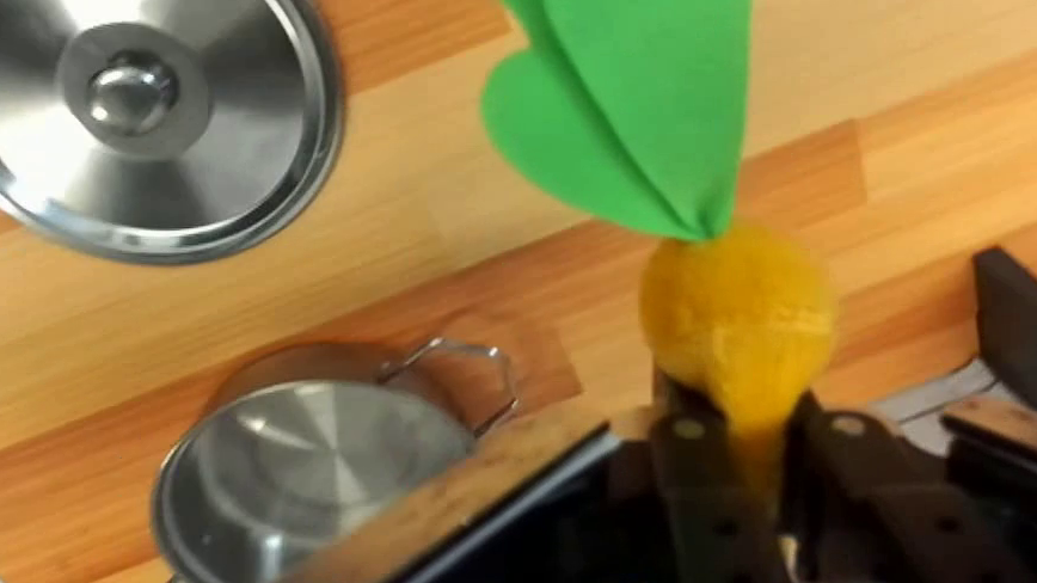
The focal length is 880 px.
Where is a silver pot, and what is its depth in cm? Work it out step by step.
Pixel: (327, 431)
Opposite edges: (156, 537), (466, 344)
Size in pixels = sqrt((466 - 156)^2 + (537 - 344)^2) = 365 px
True size ≈ 11.0 cm
Depth = focal length * true size / size in pixels = 880 * 11.0 / 365 = 26.5 cm
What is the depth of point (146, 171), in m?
0.23
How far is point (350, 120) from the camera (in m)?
0.24
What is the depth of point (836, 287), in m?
0.29
